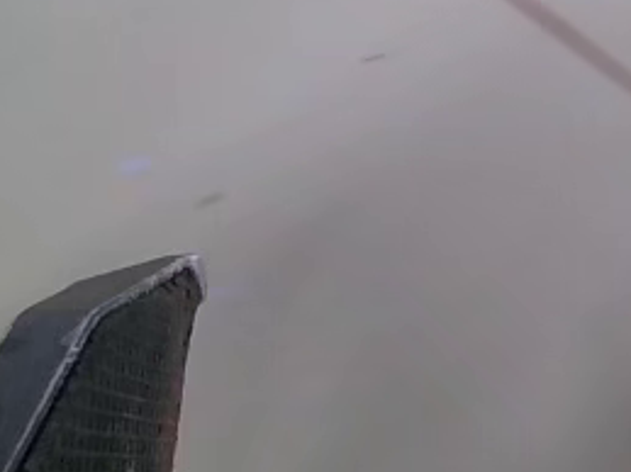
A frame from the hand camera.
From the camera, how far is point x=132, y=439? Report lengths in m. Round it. About 0.08 metres
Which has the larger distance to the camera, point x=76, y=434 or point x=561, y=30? Point x=561, y=30
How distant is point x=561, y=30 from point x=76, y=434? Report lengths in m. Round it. About 0.18 metres
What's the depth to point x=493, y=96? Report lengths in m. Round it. About 0.21 metres
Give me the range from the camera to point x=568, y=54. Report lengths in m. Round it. About 0.22 metres
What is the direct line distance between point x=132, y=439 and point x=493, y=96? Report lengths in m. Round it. About 0.15 metres
